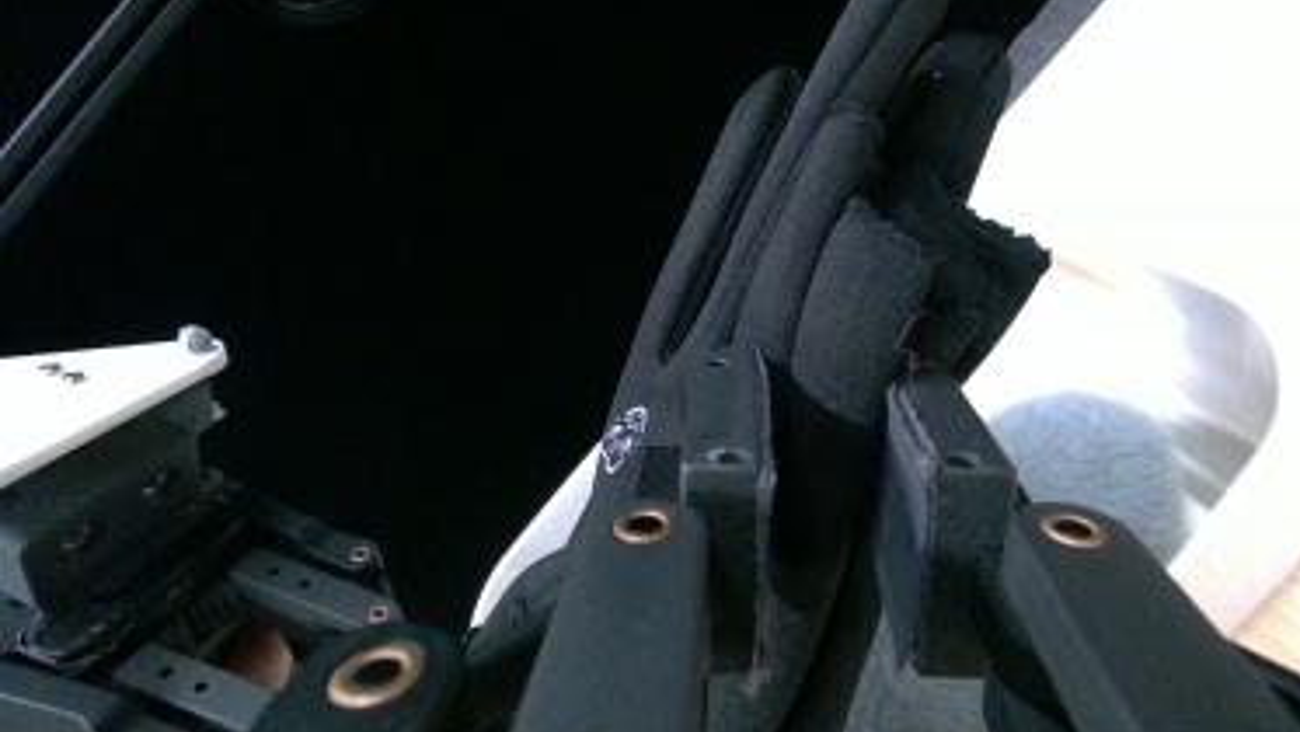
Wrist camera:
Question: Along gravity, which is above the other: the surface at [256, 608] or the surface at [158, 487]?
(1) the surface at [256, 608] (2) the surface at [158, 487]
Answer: (2)

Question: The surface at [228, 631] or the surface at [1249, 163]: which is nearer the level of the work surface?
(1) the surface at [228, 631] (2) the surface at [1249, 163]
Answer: (2)

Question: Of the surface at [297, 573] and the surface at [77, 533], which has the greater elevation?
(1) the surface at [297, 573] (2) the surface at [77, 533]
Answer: (2)

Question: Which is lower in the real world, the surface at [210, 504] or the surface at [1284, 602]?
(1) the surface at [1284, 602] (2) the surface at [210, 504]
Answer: (1)

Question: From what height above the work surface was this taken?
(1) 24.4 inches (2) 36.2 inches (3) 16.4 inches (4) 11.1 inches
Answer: (4)

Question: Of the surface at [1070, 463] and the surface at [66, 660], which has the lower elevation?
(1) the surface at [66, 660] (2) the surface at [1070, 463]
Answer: (2)

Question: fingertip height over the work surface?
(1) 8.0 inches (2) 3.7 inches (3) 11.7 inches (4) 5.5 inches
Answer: (1)

